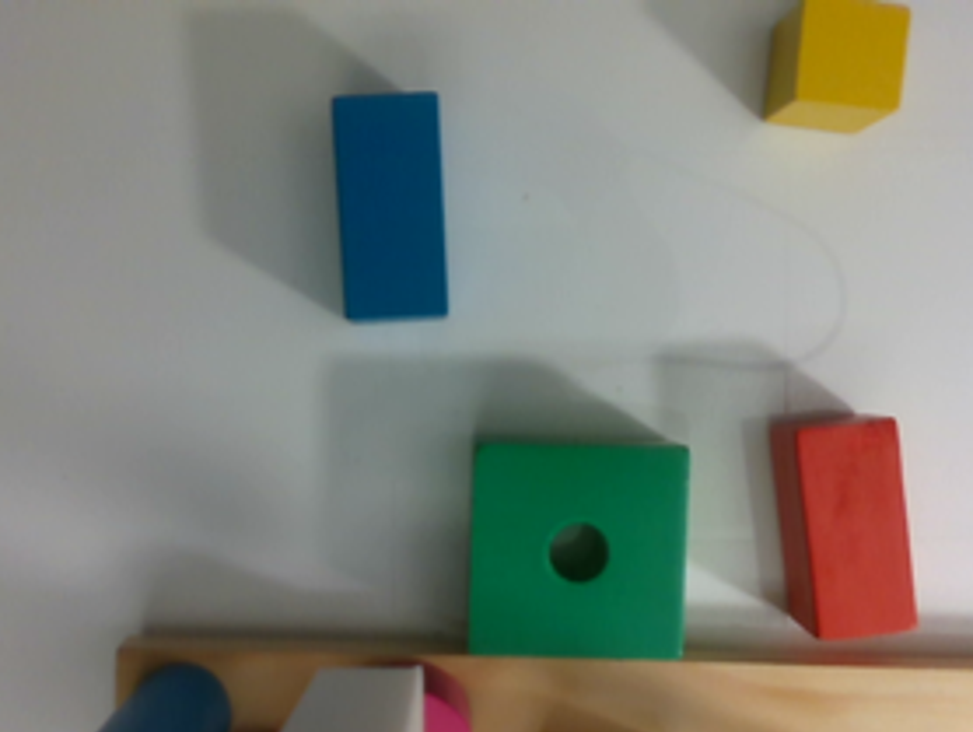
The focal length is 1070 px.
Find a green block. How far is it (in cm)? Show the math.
Position in the image: (533, 607)
Edge pixels: (474, 551), (684, 551)
Apparent size = 684 - 474 = 210 px
Real size ≈ 5.8 cm
Distance = focal length * real size / apparent size = 1070 * 5.8 / 210 = 29.6 cm
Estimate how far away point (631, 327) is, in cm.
32.3
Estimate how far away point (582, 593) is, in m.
0.297
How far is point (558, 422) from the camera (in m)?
0.324
